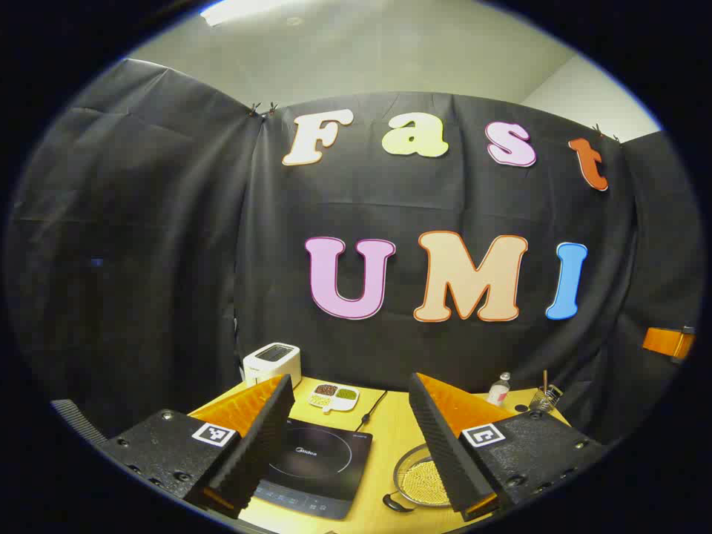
lens-to-spot at pixel (555,251) distance - 0.57 m.
the white toaster near (273,363) depth estimate - 0.62 m.
the spot at pixel (317,159) depth (from camera) - 0.76 m.
the spot at pixel (478,374) vs the spot at pixel (161,197) depth delta - 0.13 m.
camera depth of the spot at pixel (301,401) - 0.62 m.
